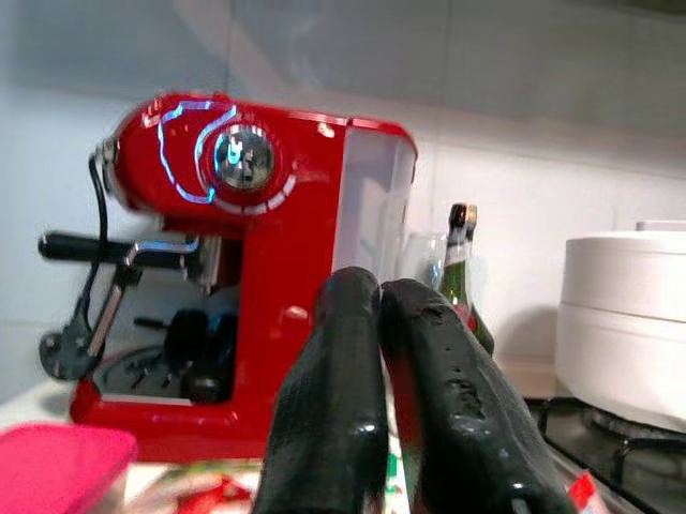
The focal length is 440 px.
Please give distance of the spot at [592, 376] from the spot at [588, 308].
A: 0.128 m
B: 0.064 m
B
How much farther away does the spot at [468, 154] sit than the spot at [278, 223]?
A: 0.266 m
B: 0.131 m
A
Need depth of the spot at [592, 376] from the camera.
A: 0.410 m
B: 0.246 m
A
How far does the spot at [588, 308] lie from the point of view of this shot?
A: 0.101 m
B: 0.208 m
C: 0.427 m
C
